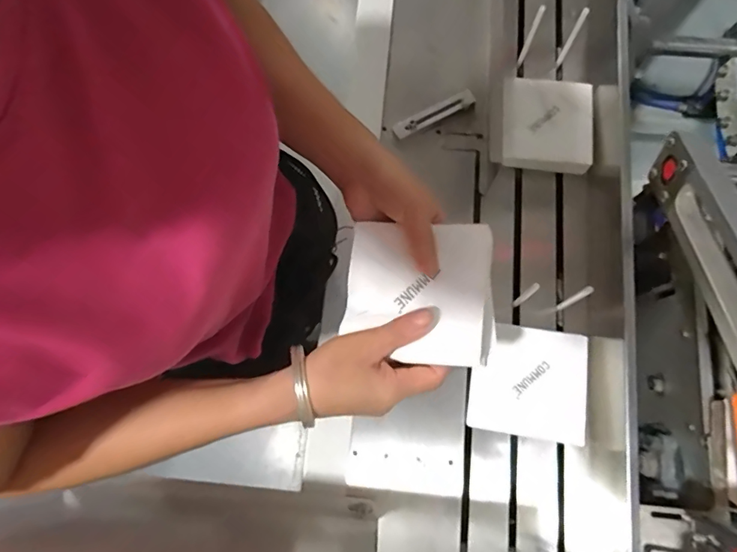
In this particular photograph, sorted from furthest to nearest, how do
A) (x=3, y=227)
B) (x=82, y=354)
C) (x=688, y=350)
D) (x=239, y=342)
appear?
1. (x=688, y=350)
2. (x=239, y=342)
3. (x=82, y=354)
4. (x=3, y=227)

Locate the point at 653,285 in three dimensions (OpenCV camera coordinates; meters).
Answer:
(0.375, 0.013, 0.633)

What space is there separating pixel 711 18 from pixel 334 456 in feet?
2.780

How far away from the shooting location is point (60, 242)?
0.206m

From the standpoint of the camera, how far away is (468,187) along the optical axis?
2.014 feet

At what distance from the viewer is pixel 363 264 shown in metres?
0.419

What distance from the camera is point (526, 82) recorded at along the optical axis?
60.5 cm

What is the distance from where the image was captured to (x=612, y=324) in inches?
21.90

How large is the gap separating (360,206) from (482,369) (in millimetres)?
233

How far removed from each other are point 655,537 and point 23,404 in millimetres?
580

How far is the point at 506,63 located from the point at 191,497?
650mm

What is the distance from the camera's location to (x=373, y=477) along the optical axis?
1.722ft

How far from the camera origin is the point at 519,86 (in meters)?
0.604

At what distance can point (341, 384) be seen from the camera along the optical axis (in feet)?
1.184

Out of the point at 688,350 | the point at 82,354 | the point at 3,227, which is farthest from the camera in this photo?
the point at 688,350

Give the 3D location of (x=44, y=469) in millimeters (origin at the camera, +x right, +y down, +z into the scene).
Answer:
(-227, 136, 338)

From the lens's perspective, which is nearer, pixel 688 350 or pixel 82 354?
pixel 82 354

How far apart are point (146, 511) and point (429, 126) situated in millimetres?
552

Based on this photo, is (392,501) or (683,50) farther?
(683,50)

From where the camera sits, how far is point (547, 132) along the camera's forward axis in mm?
593

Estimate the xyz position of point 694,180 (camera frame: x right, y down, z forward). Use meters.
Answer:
(0.252, -0.074, 0.373)

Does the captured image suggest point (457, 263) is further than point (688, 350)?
No

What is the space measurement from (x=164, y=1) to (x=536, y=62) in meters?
0.597
